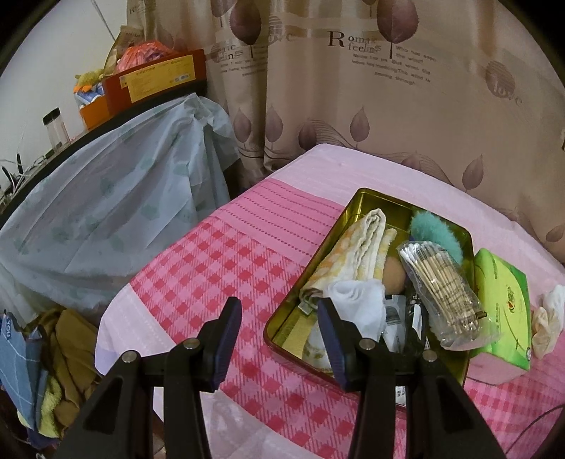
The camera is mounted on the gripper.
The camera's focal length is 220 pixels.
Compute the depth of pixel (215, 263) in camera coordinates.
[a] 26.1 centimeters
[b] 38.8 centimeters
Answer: [a]
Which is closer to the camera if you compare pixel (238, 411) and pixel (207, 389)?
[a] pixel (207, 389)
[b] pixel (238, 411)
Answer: [a]
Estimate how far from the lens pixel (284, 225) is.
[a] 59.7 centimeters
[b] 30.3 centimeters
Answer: [b]
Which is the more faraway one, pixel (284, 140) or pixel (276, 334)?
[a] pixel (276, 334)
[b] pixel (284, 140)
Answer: [b]
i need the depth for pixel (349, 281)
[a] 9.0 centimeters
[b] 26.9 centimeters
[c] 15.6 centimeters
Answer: [c]
